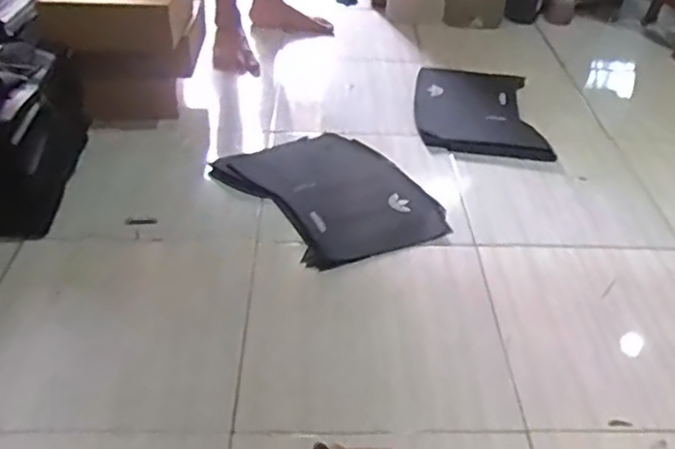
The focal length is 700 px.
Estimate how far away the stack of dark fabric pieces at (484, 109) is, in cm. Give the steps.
Edge pixels: (416, 129), (548, 142)
True span: about 32.3 cm
Span in pixels = sqrt((548 - 416)^2 + (142 - 129)^2) = 133 px
Depth = focal length * true span / span in pixels = 700 * 32.3 / 133 = 170.0 cm
